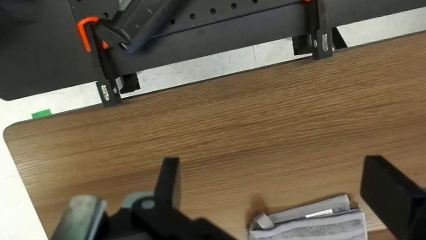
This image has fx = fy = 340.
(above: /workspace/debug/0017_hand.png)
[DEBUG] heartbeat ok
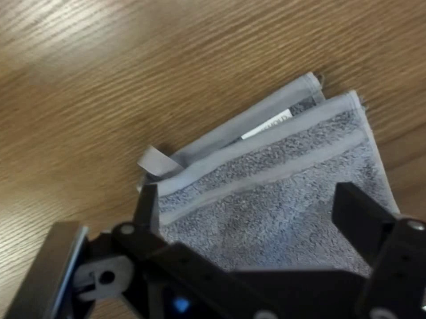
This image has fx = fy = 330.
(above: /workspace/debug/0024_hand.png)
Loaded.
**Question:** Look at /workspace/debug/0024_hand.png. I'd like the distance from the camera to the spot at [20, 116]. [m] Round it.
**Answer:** 0.25

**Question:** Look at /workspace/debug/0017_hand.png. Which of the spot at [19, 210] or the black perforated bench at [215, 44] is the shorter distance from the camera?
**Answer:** black perforated bench at [215, 44]

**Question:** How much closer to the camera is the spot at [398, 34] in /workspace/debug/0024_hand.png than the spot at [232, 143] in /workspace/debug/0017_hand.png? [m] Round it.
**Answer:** 0.24

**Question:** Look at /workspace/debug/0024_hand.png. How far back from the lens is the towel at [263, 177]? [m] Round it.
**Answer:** 0.25

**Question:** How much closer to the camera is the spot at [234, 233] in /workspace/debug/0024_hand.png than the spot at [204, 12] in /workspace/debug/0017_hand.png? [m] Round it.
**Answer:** 0.16

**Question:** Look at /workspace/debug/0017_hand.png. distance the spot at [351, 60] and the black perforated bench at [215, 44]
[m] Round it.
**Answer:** 0.18

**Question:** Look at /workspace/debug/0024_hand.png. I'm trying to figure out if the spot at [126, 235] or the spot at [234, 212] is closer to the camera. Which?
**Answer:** spot at [126, 235]

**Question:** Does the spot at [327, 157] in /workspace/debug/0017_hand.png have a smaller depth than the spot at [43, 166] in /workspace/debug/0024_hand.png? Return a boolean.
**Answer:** False

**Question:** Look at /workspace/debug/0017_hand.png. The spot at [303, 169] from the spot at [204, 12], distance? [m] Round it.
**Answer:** 0.26

